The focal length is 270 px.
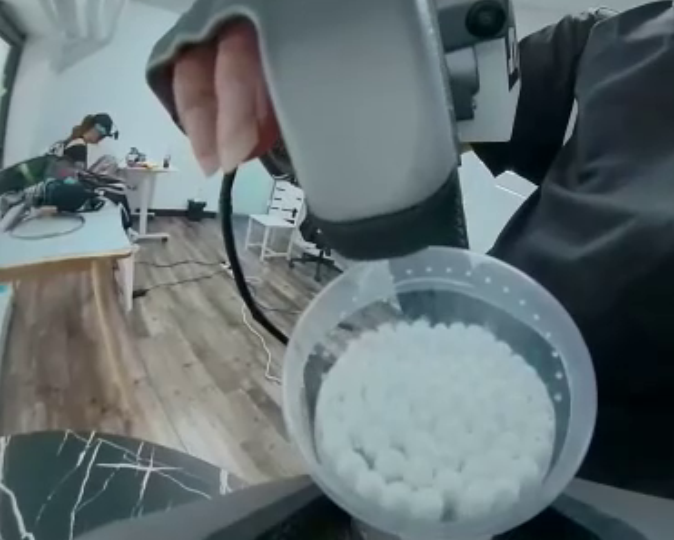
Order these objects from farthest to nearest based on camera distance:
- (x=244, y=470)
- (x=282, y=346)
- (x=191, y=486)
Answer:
1. (x=282, y=346)
2. (x=244, y=470)
3. (x=191, y=486)

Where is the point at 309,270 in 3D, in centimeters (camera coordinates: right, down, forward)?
(-31.5, -0.3, 329.6)

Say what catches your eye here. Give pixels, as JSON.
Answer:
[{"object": "cotton swab container", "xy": [435, 415]}]

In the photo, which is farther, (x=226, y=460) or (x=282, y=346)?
(x=282, y=346)

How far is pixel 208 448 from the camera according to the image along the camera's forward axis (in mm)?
1059

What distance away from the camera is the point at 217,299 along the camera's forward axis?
7.157ft

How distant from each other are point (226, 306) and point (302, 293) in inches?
29.14

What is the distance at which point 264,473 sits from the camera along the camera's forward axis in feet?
3.284

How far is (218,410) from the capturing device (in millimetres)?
1263

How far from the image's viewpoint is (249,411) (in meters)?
1.291

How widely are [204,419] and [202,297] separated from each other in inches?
44.96

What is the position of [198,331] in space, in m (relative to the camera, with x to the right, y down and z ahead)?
(-0.912, 0.362, 1.774)

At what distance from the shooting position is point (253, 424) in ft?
4.014

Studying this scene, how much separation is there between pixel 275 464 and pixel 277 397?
401 millimetres

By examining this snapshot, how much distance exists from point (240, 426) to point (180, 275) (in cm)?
163.2

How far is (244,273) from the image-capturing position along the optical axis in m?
2.727

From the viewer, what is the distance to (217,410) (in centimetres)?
125.6

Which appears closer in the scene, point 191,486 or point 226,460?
point 191,486
